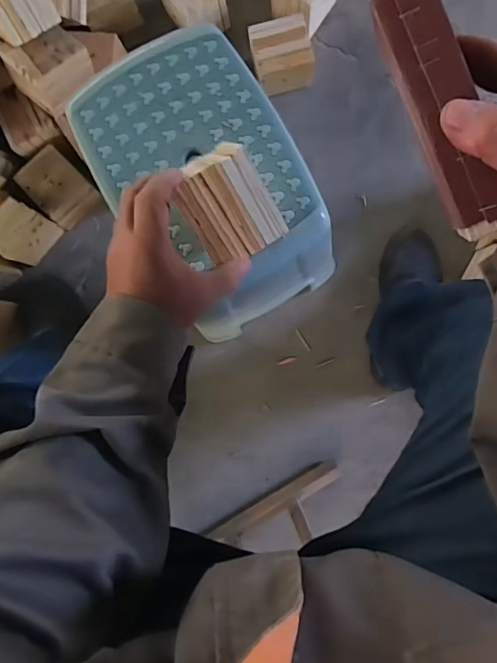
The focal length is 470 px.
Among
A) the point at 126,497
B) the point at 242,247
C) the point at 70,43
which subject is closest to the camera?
the point at 126,497

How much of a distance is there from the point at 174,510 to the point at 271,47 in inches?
30.86

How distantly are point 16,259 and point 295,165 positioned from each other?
1.791 ft

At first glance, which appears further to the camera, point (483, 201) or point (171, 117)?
point (171, 117)

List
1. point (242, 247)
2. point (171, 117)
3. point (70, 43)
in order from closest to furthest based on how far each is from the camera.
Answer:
point (242, 247)
point (171, 117)
point (70, 43)

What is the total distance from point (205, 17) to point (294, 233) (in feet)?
1.628

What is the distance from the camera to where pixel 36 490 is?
32.9 cm

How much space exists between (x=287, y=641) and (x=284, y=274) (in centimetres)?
44.1

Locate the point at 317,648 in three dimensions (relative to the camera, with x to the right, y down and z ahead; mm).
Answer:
(36, 161, 246)

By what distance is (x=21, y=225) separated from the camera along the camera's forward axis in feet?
2.600

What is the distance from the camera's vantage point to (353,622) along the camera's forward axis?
259 mm

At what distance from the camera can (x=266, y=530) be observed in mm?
783

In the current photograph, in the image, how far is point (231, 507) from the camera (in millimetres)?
817

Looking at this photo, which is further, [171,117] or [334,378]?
[334,378]

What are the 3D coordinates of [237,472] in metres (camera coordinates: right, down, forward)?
(-0.017, 0.239, 0.822)

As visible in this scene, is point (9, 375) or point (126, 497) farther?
point (9, 375)

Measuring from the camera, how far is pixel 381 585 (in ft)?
0.896

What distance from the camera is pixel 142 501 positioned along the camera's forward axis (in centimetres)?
37.1

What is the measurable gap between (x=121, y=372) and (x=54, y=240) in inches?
22.91

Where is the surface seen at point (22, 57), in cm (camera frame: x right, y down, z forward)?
(-33.6, -41.1, 72.3)

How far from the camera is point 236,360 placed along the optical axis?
2.715ft

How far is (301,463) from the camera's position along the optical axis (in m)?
0.816

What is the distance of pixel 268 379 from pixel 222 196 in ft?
1.470
